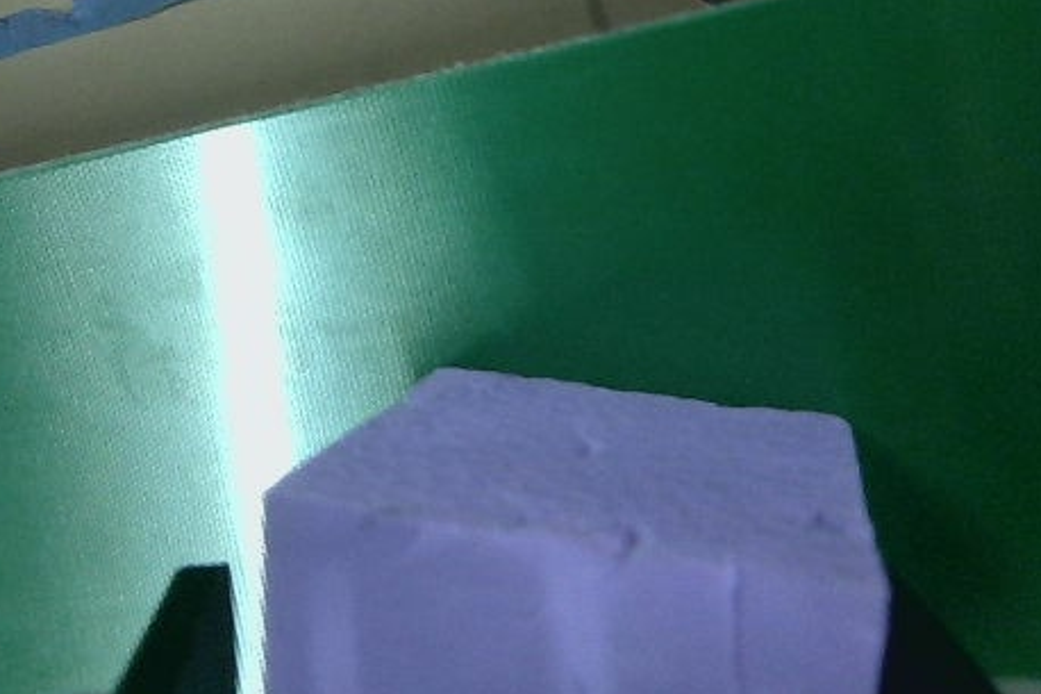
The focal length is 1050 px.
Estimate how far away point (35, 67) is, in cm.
26.5
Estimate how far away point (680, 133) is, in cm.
15.2
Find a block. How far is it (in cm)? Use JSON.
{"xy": [583, 576], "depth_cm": 10.9}
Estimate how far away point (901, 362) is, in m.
0.146
